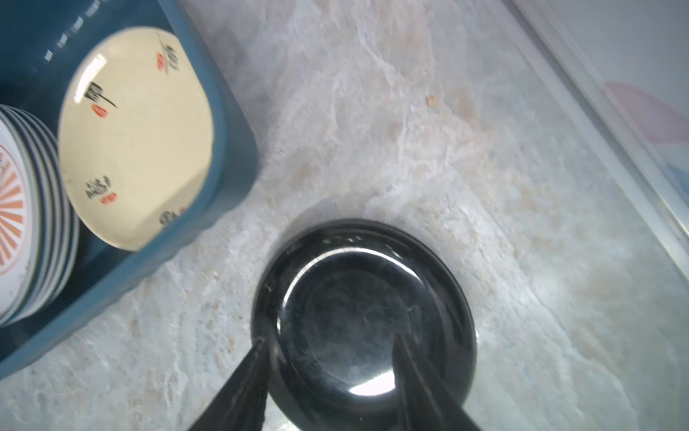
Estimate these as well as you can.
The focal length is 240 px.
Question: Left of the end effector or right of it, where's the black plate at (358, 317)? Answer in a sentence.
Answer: The black plate at (358, 317) is positioned to the gripper's right.

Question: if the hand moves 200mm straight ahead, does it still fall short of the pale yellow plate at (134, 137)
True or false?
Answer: False

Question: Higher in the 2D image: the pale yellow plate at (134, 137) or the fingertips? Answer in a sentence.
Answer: In the 2D image, the pale yellow plate at (134, 137) appears higher than the fingertips.

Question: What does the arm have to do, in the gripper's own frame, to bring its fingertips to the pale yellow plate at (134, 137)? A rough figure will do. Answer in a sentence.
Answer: In the end effector's own frame, reaching the pale yellow plate at (134, 137) takes a move of 16cm left, 5cm up and 14cm forward.

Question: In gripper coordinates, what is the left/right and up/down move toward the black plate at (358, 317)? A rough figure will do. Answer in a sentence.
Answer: Aligning the claw with the black plate at (358, 317) in gripper coordinates takes 2cm right and 6cm down.

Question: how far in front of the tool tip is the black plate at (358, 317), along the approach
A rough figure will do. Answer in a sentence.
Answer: The forward offset of the black plate at (358, 317) from the gripper's fingertips along the gripper's axis is 7cm.

